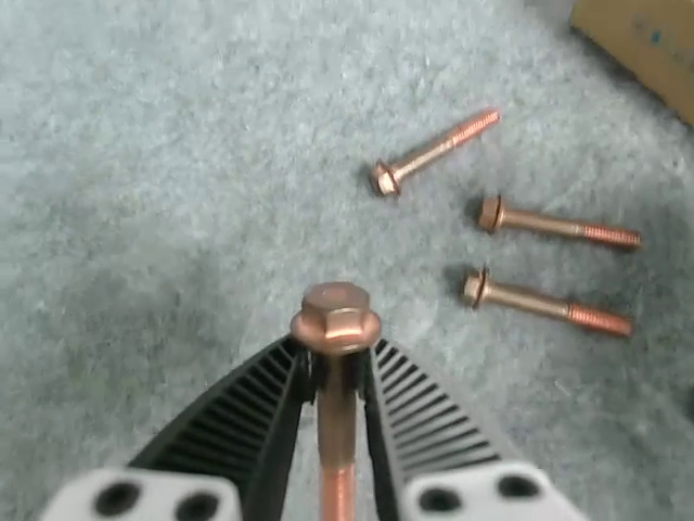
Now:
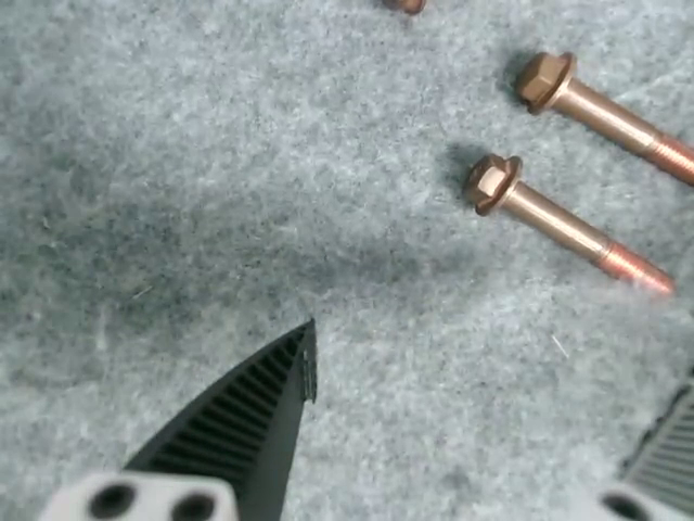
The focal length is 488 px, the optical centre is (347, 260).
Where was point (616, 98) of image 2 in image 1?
[546, 208]
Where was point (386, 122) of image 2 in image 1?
[398, 266]
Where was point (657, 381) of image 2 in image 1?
[645, 398]
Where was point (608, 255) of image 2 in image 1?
[572, 314]
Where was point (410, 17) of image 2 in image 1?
[396, 199]
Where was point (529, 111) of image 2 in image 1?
[489, 233]
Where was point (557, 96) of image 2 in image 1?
[500, 221]
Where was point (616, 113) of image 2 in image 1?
[545, 220]
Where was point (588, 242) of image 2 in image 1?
[555, 308]
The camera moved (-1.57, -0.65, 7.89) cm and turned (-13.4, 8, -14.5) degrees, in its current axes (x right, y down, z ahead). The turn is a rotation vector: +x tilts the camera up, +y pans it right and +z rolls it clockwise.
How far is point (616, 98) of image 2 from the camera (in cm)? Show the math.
In image 1: (546, 208)
Lens distortion: small
Corrected for the turn = (546, 208) rotated by (13.4, -8, 14.5) degrees = (498, 138)
Parallax in x = 498 - 616 = -118 px
Pixels from centre = 498 - 347 = 151 px
Depth = (focal length * move right - pixels from centre * move ahead) / parallax = (488 * (-1.57) - 151 * 7.89) / (-118) = (-766.16 - 1191.39) / (-118) = -1957.55 / (-118) = 16.6 cm
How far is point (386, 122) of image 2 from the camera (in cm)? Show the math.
In image 1: (398, 266)
Lens distortion: small
Corrected for the turn = (398, 266) rotated by (13.4, -8, 14.5) degrees = (342, 156)
Parallax in x = 342 - 386 = -44 px
Pixels from centre = 342 - 347 = -5 px
Depth = (focal length * move right - pixels from centre * move ahead) / parallax = (488 * (-1.57) - (-5) * 7.89) / (-44) = (-766.16 - (-39.45)) / (-44) = -726.71 / (-44) = 16.5 cm
